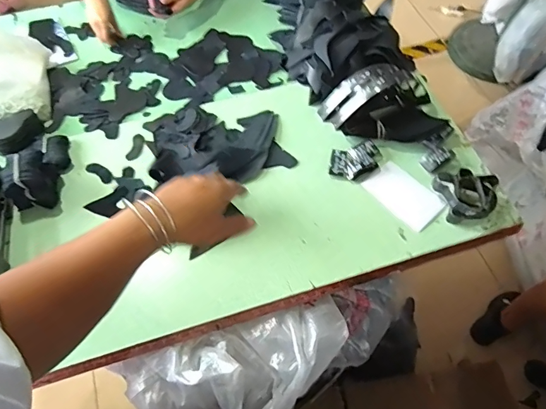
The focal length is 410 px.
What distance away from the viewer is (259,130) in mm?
982

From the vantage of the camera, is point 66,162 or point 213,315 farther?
point 66,162

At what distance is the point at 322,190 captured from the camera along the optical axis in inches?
35.99

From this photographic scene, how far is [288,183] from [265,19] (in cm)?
55.6

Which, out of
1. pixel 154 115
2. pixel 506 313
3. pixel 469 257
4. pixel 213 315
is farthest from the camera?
pixel 469 257

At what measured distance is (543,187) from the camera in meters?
1.56

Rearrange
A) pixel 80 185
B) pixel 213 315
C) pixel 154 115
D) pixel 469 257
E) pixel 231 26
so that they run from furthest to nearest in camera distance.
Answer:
pixel 469 257 → pixel 231 26 → pixel 154 115 → pixel 80 185 → pixel 213 315

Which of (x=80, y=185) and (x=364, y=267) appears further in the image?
(x=80, y=185)

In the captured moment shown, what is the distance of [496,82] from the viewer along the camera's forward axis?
6.753ft

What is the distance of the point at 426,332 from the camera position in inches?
60.54

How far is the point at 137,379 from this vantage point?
751mm

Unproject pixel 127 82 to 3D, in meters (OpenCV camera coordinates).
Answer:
(-0.377, -0.317, 1.060)

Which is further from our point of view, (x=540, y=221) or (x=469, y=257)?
(x=469, y=257)

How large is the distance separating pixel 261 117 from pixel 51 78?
1.807 ft

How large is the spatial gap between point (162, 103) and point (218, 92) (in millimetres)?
147

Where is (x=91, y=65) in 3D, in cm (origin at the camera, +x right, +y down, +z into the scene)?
(-48.0, -36.7, 107.9)

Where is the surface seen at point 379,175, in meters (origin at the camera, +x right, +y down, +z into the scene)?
(0.237, -0.064, 0.936)

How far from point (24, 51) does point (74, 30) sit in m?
0.18

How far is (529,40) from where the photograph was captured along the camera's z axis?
1824 millimetres

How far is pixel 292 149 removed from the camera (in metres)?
0.97

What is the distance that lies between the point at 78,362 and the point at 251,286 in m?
0.33

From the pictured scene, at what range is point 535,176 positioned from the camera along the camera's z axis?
1561 mm

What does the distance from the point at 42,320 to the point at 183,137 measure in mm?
647
